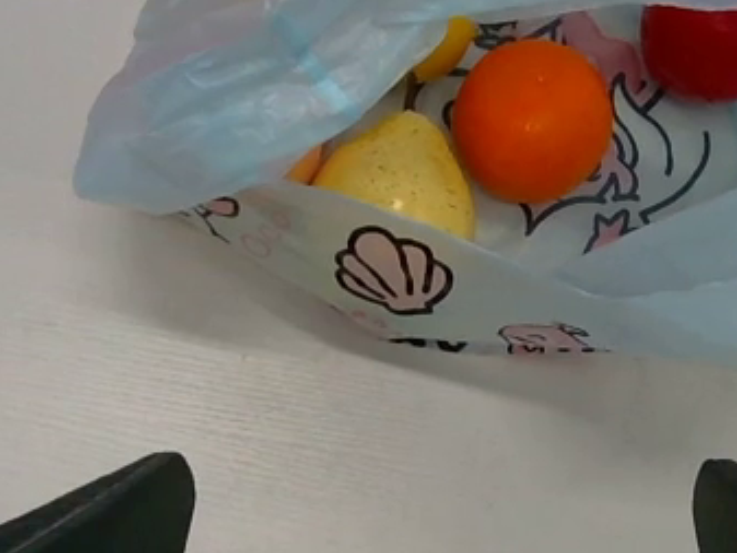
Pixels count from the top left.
Q: Give a pixel on a lemon, and its distance along the optical axis in centimetres. (Use "None" if it's out of view.)
A: (401, 175), 35.4 cm
Q: At which pixel can you see a red fruit, and how far away, in centimetres? (Use "None" if it's out of view.)
A: (714, 46), 40.8 cm
